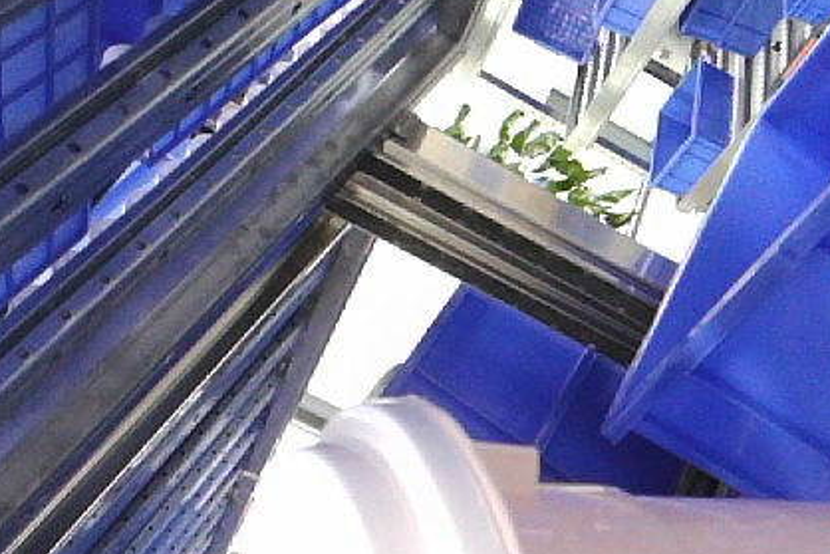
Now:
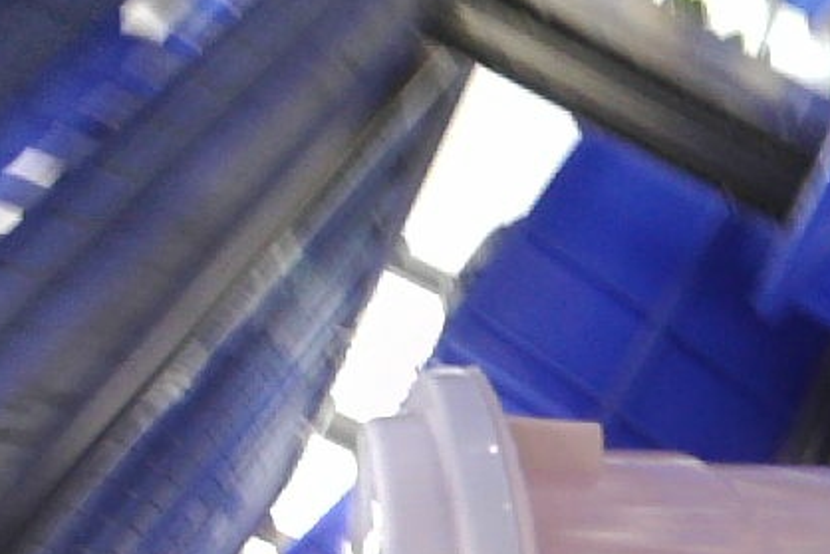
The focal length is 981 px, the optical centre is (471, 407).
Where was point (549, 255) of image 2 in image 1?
[436, 391]
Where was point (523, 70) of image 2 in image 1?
[412, 236]
